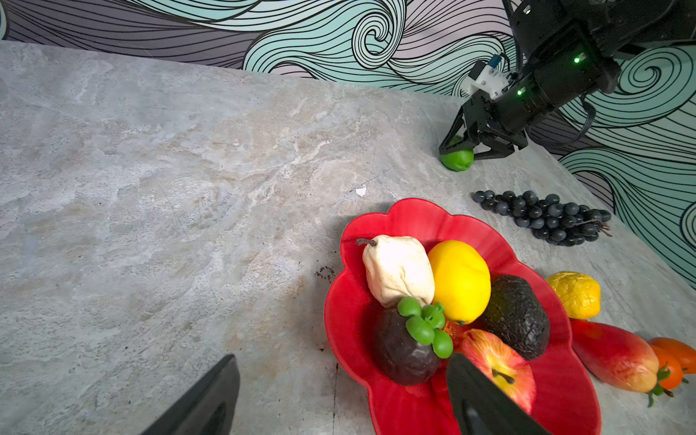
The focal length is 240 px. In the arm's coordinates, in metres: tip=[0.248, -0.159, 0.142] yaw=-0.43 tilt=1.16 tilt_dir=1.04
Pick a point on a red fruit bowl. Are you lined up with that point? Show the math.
Red fruit bowl: pixel (414, 218)
Where the gripper would land, going straight down: (299, 402)
Gap right in the image ≈ 0.117 m
Gap up in the image ≈ 0.171 m
Image right, in the arm's axes = (cos(yaw), sin(yaw)) = (cos(-0.43), sin(-0.43)) = (0.909, -0.417)
Image up, in the arm's axes = (-sin(yaw), cos(yaw)) = (0.417, 0.909)
Move = gap right × image right + gap up × image up = 0.117 × (0.909, -0.417) + 0.171 × (0.417, 0.909) = (0.178, 0.107) m
Goal = tip + move = (0.248, -0.159) + (0.178, 0.107) = (0.426, -0.052) m
Length of the move = √(0.178² + 0.107²) = 0.208 m
Lined up (within 0.02 m)? 0.208 ≥ 0.02, so no
